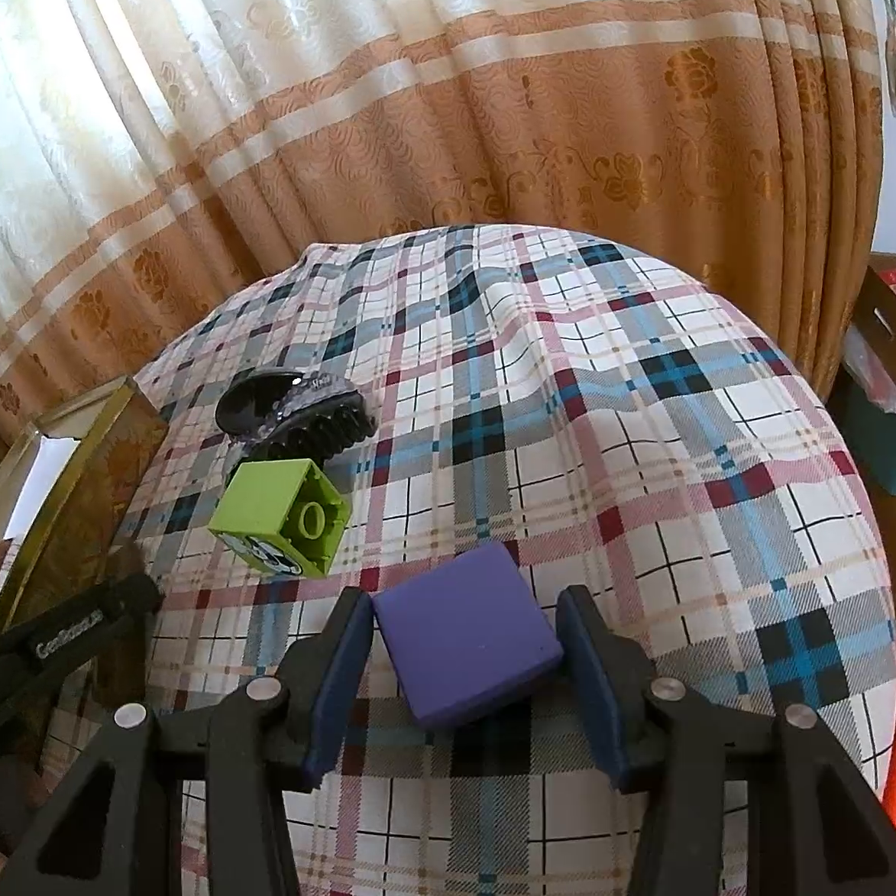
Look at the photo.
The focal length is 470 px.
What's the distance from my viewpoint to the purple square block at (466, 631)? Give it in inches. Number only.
4.2
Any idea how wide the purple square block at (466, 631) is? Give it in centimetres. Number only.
3.7
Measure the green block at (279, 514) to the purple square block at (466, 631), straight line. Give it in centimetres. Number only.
7.4
